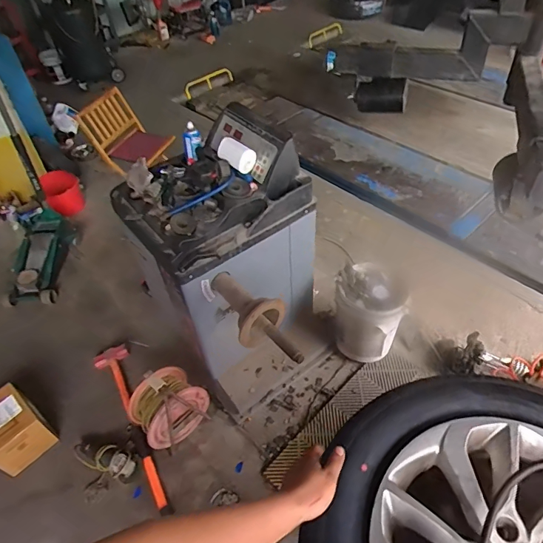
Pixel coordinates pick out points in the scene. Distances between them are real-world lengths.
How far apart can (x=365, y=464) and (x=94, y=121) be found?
2174 mm

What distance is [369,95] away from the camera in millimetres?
1098

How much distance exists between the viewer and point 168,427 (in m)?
1.52

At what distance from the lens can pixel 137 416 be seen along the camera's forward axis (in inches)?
62.95

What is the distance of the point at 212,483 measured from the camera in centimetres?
156.1

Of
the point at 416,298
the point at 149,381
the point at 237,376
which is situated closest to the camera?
the point at 149,381

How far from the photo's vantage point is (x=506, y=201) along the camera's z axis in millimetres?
791

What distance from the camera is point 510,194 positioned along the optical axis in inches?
30.39

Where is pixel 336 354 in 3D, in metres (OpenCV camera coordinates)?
(0.296, 0.377, 1.890)

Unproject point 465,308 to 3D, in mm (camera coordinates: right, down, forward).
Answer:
(945, 182, 2032)

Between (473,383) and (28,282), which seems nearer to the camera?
(473,383)

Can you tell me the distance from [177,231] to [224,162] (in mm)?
295

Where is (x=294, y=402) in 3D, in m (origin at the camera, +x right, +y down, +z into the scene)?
(0.097, 0.544, 1.739)

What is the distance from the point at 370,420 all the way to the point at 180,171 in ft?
3.42

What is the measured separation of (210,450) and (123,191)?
1.02 m

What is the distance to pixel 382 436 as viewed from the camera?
756 millimetres

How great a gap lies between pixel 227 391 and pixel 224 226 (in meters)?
0.76

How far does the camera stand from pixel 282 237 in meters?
1.46

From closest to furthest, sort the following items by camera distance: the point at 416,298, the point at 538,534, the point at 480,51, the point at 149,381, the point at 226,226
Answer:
the point at 538,534
the point at 480,51
the point at 226,226
the point at 149,381
the point at 416,298

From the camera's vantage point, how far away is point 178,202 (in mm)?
1380

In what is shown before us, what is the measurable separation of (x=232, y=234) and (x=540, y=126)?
2.846 feet

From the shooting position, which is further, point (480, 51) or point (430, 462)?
point (480, 51)

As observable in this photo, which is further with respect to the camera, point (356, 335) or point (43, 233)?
point (43, 233)
